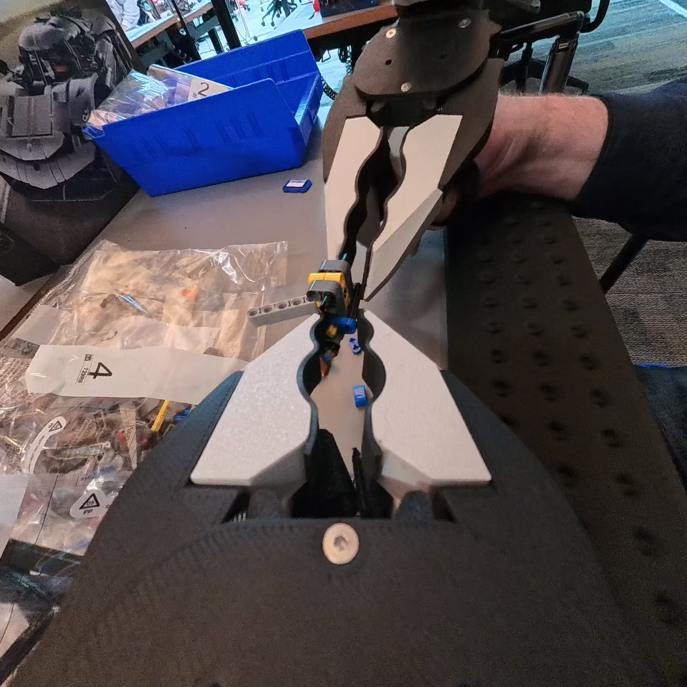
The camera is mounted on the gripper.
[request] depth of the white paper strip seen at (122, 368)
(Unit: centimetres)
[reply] It's about 22.2 cm away.
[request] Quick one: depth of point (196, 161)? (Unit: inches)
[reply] 16.3 in or so.
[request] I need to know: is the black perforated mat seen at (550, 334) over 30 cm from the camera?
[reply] nope
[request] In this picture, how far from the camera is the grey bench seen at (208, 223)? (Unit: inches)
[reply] Depth: 15.3 in.
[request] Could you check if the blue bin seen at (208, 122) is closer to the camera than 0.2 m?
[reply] nope
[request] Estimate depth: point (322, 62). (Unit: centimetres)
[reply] The depth is 273.8 cm.
